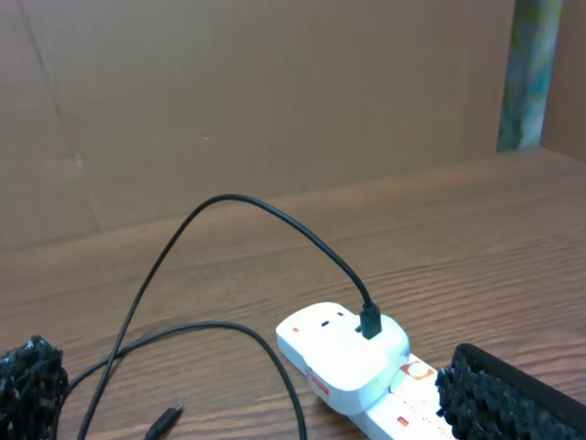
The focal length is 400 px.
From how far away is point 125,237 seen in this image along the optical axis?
576 millimetres

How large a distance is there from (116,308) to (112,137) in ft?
0.877

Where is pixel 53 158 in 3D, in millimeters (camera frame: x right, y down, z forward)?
(-352, -91, 551)

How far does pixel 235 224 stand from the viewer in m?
0.568

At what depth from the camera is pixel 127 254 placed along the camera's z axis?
52.4 cm

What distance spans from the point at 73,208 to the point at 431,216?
1.702 ft

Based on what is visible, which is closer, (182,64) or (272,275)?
(272,275)

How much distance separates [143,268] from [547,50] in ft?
2.215

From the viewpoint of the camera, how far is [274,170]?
2.052 feet

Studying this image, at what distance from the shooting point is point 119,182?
1.919 ft

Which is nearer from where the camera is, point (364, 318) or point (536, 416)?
point (536, 416)

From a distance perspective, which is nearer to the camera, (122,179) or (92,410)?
(92,410)

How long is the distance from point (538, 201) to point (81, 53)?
0.626 metres

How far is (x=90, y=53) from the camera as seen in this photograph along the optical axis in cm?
50.9

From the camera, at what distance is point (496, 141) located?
2.236ft

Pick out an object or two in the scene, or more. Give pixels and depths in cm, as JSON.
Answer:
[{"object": "white adapter", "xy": [342, 348], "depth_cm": 26.6}, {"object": "brown cardboard wall", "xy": [215, 99], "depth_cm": 56.5}, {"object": "strip", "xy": [404, 410], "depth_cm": 24.7}]

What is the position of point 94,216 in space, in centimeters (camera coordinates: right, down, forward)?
(-31.2, -0.5, 59.8)

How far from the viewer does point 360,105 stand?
611 millimetres
